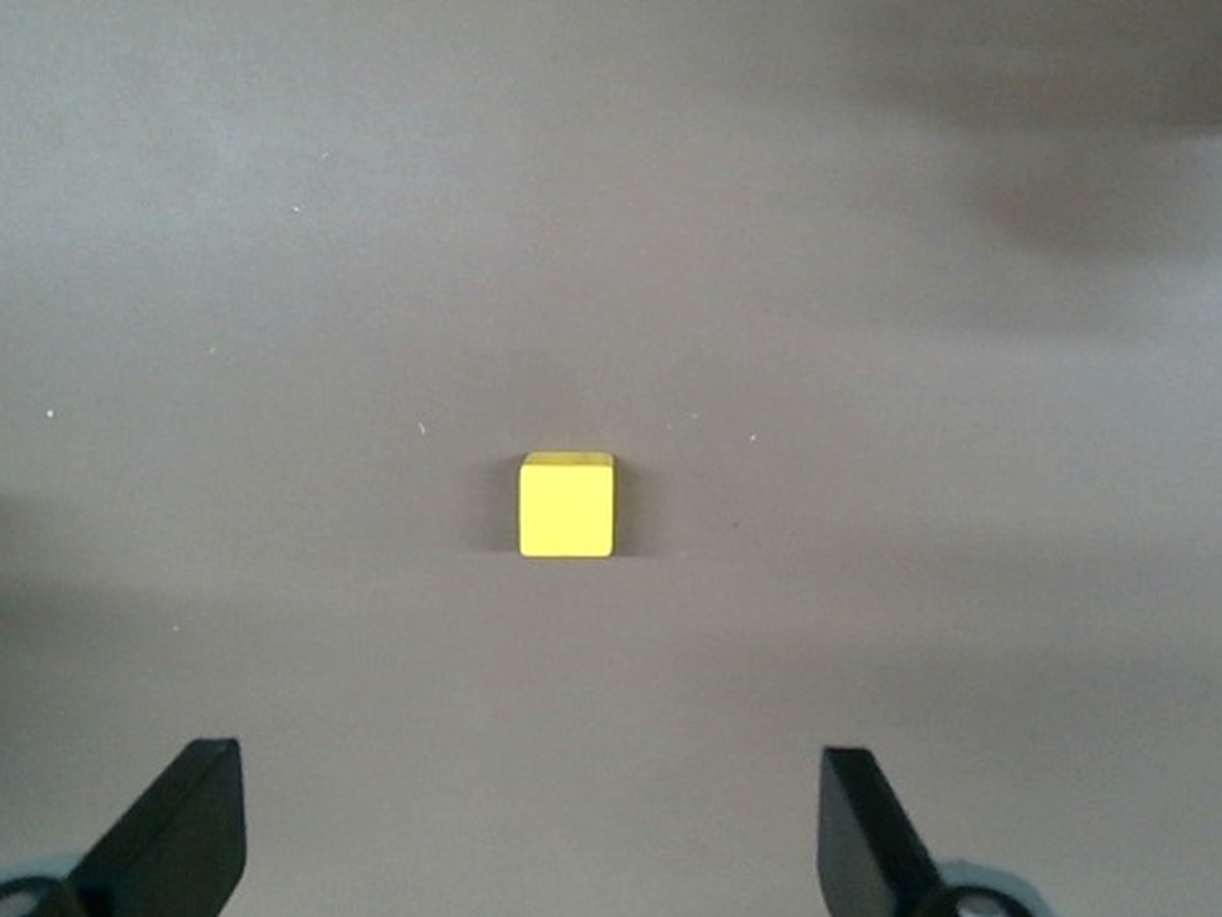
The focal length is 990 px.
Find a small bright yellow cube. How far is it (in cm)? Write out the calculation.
Pixel: (567, 486)
Opposite edges: (566, 453), (566, 555)
Size in pixels = 555 − 453 = 102 px
Actual size ≈ 5.5 cm
Distance = focal length × actual size / size in pixels = 990 × 5.5 / 102 = 53.4 cm
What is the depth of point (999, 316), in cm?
56.0
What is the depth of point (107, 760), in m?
0.61
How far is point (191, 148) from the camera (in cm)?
55.8
